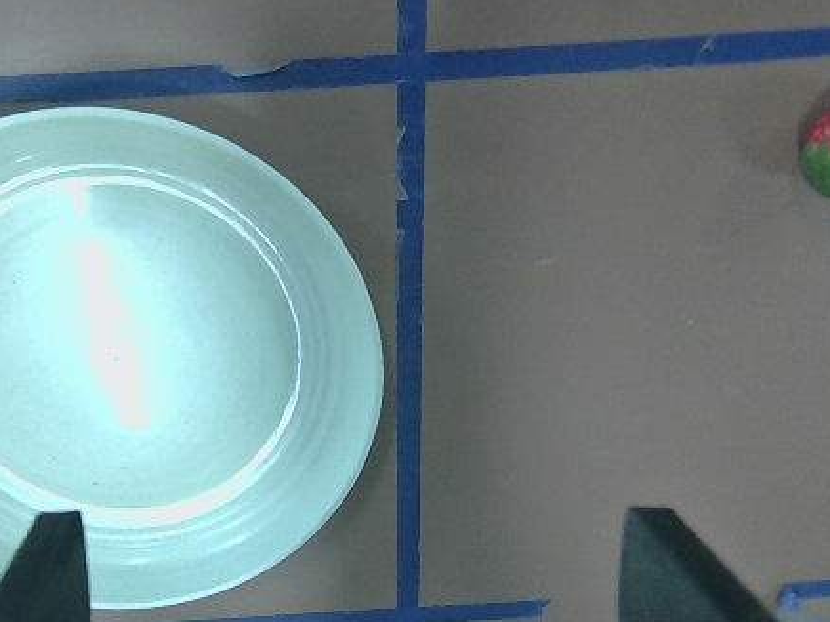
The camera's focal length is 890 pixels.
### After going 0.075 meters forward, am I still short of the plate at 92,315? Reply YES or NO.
YES

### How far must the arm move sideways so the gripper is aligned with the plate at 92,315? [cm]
left by 8.7 centimeters

